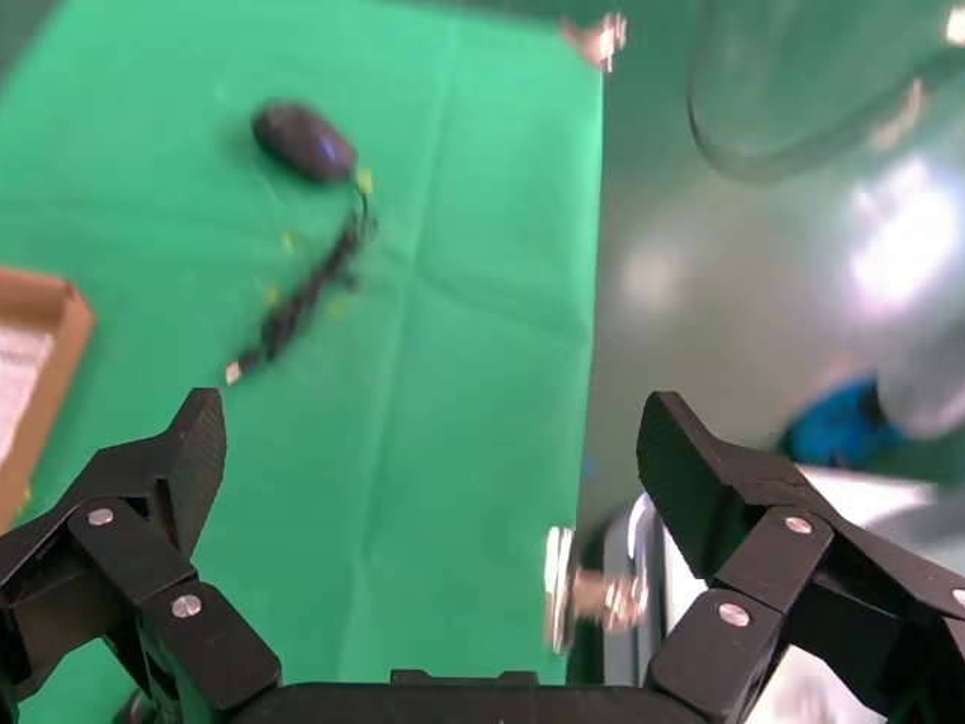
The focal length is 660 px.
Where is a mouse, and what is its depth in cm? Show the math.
Pixel: (305, 141)
Opposite edges: (259, 112), (355, 174)
Size in the image = √((355 − 259)² + (174 − 112)²) = 114 px
Real size ≈ 10.3 cm
Depth = focal length × real size ÷ size in the image = 660 × 10.3 ÷ 114 = 59.6 cm
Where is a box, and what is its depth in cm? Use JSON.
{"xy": [65, 325], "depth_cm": 47.2}
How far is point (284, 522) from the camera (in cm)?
45.5
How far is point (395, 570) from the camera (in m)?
0.447
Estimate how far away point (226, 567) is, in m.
0.439
